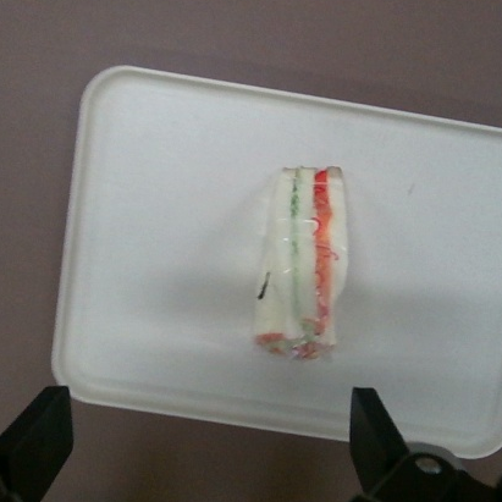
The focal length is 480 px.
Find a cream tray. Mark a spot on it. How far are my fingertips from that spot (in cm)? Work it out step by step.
Where the fingertips would meet: at (214, 393), depth: about 16.3 cm
Cream tray: at (161, 186), depth: about 36.9 cm
Ahead = object depth - fingertip depth = 36.9 - 16.3 = 20.6 cm
Right of the fingertips: about -5.7 cm
Down from the fingertips: about -9.6 cm
Total distance = sqrt(ahead^2 + right^2 + down^2) = sqrt(20.6^2 + (-5.7)^2 + (-9.6)^2) = 23.4 cm
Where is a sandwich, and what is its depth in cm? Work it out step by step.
Position in the image: (302, 264)
Edge pixels: (291, 354), (317, 170)
Size in the image = sqrt((317 - 291)^2 + (354 - 170)^2) = 186 px
True size: about 14.1 cm
Depth = focal length * true size / size in the image = 480 * 14.1 / 186 = 36.4 cm
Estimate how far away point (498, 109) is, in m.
0.364
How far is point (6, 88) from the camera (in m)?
0.363
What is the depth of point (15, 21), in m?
0.357
